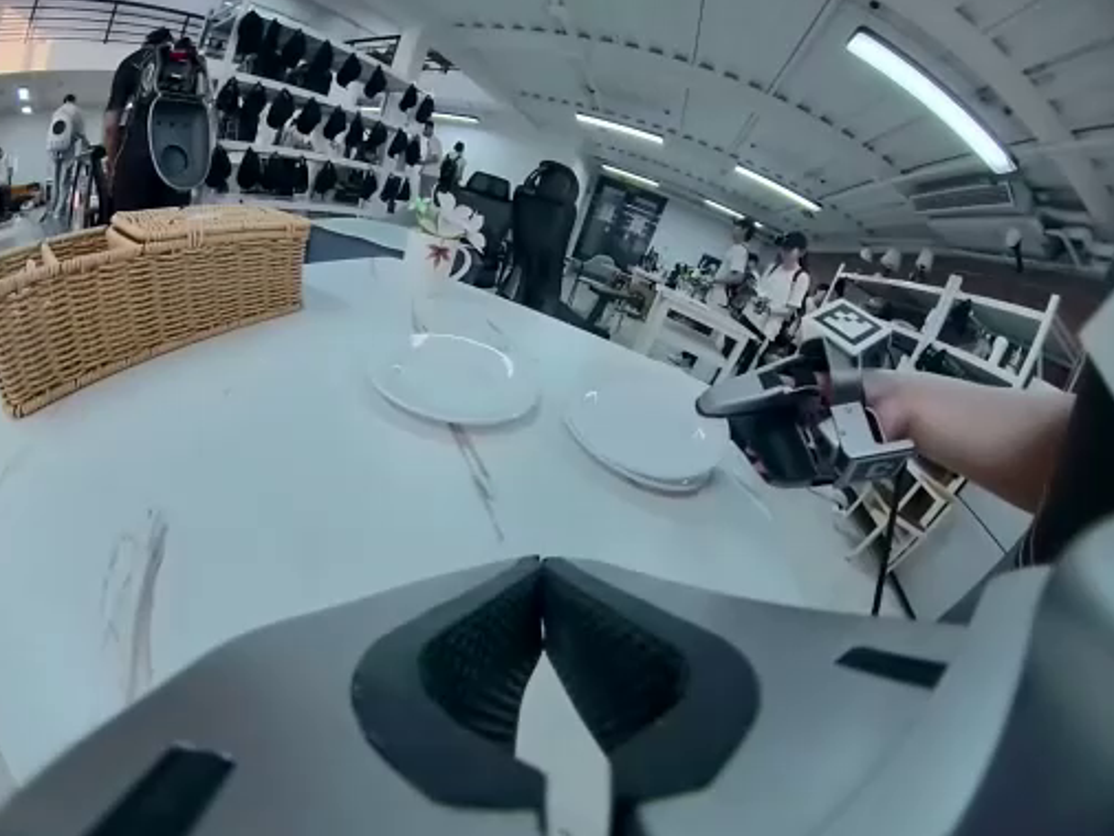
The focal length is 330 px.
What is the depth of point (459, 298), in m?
0.54
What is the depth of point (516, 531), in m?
0.18
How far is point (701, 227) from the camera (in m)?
4.35
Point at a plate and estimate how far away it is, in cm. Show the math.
Location: (443, 377)
Edge pixels: (374, 366), (537, 393)
Apparent size = sqrt((537 - 374)**2 + (393 - 366)**2) = 165 px
Physical size ~ 15.4 cm
Depth = focal length * physical size / apparent size = 330 * 15.4 / 165 = 30.8 cm
